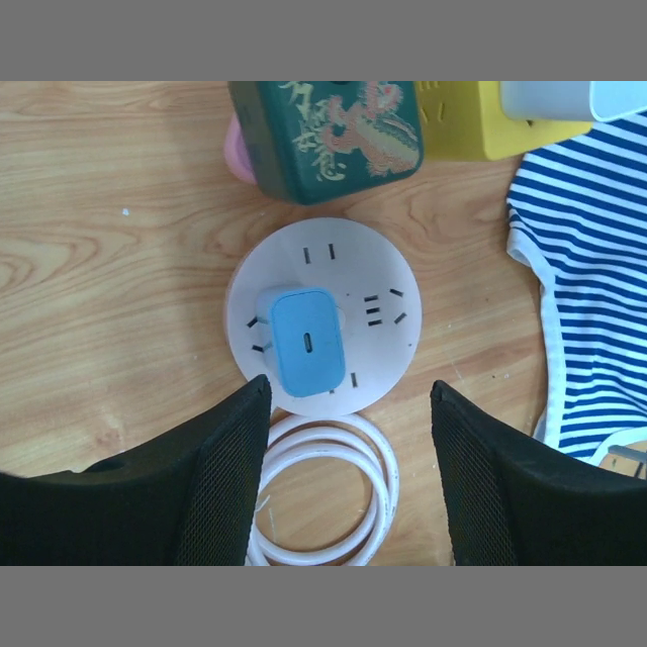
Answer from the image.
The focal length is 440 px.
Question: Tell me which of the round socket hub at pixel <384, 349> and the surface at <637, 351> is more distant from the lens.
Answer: the surface at <637, 351>

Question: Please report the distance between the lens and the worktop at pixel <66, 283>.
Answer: 213mm

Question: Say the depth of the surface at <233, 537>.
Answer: 102mm

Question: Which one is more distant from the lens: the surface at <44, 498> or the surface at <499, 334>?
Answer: the surface at <499, 334>

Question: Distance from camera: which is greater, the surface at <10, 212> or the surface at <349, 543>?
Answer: the surface at <349, 543>

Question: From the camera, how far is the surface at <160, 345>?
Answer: 226mm

